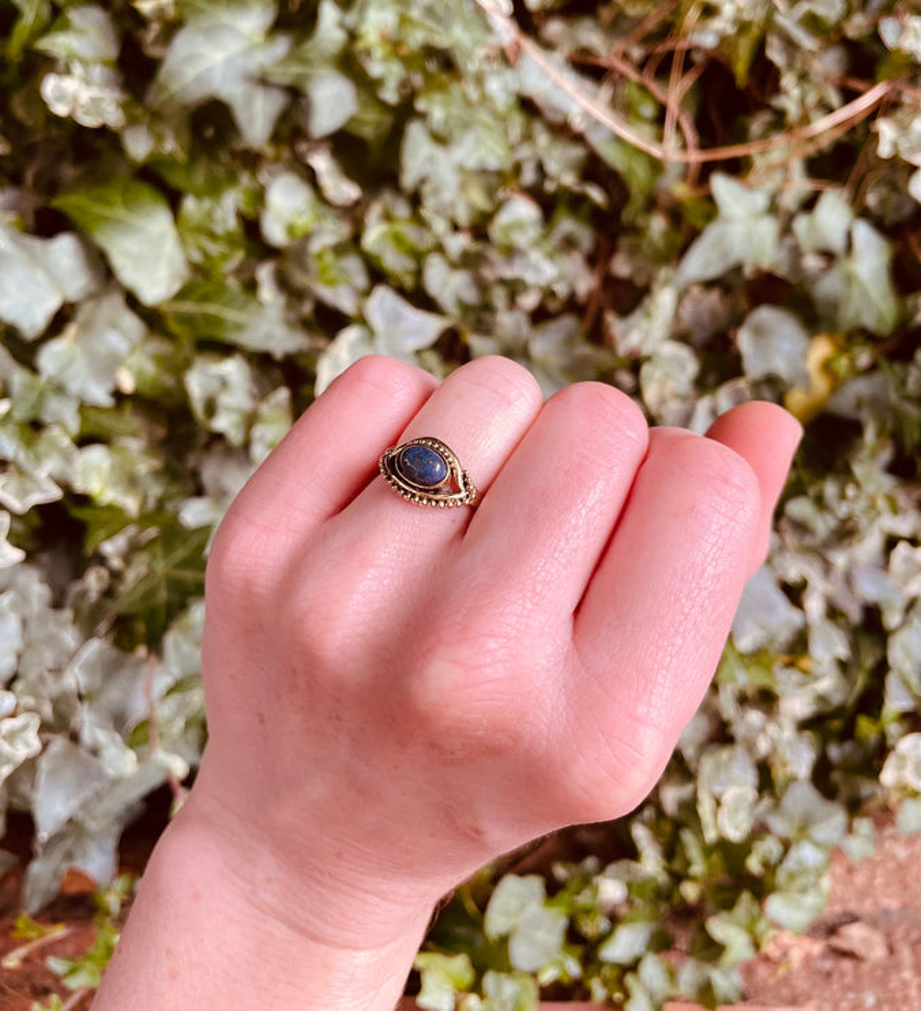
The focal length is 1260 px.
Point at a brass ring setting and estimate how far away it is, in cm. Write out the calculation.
Pixel: (428, 474)
Opposite edges: (384, 454), (478, 498)
Span in the image = sqrt((478 - 384)**2 + (498 - 454)**2) = 104 px
Actual span ~ 1.7 cm
Distance from the camera = focal length * actual span / span in the image = 1260 * 1.7 / 104 = 20.6 cm
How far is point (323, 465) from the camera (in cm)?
21.9
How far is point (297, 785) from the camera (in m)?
0.21
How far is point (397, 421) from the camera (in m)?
0.23
